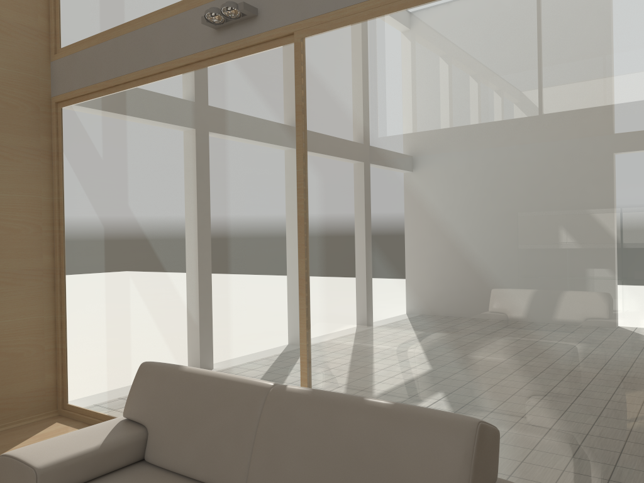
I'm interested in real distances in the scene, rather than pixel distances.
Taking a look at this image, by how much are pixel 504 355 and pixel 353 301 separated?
0.83 m

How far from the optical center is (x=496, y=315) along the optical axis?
256 cm

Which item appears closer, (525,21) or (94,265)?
(525,21)

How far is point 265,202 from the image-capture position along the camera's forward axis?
340cm

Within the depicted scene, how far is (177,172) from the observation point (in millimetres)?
3860

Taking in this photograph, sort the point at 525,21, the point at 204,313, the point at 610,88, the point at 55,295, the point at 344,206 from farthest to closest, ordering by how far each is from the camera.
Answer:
the point at 55,295
the point at 204,313
the point at 344,206
the point at 525,21
the point at 610,88

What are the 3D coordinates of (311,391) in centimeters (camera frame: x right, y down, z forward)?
(-4, 60, 222)

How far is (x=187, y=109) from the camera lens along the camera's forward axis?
12.4 ft

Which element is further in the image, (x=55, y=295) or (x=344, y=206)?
(x=55, y=295)

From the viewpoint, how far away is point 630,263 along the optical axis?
88.4 inches

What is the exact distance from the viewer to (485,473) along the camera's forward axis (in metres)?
1.85

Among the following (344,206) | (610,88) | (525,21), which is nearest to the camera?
(610,88)

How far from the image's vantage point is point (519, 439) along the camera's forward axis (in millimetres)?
2509

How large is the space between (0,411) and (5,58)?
280 centimetres

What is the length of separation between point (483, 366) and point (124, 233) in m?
2.85

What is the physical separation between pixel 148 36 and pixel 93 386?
274 centimetres

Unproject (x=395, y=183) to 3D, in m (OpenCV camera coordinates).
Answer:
(0.38, -0.30, 2.85)

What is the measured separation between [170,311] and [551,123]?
2.75 metres

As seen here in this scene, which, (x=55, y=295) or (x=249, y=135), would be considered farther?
(x=55, y=295)

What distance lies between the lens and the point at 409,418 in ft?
6.35

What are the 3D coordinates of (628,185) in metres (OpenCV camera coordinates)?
(1.23, -0.22, 2.25)

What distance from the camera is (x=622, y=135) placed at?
226cm

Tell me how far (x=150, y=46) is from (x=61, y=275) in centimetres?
210
